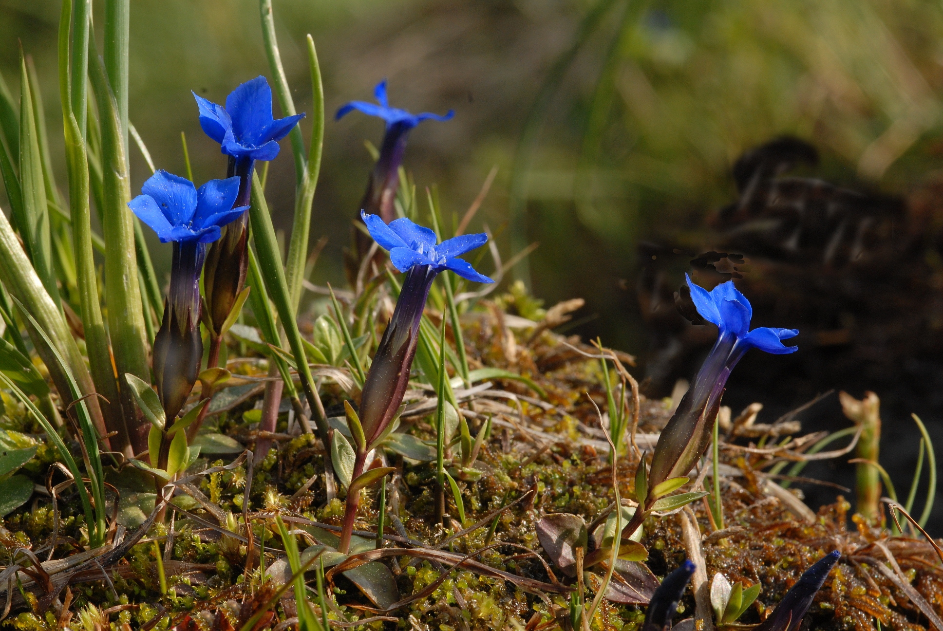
### Give the depth of the reddish plant stem at (352, 505) relative to the camera.
A) 16 cm B) 10 cm
B) 10 cm

### How big is the reddish plant stem at (352, 505) along its longest side, in centimetres? Round it.
1 cm.

### How far apart are the reddish plant stem at (352, 505) and the star-shaped blue bloom at (424, 247) in real space, point to point?
A) 2 cm B) 3 cm
B) 3 cm

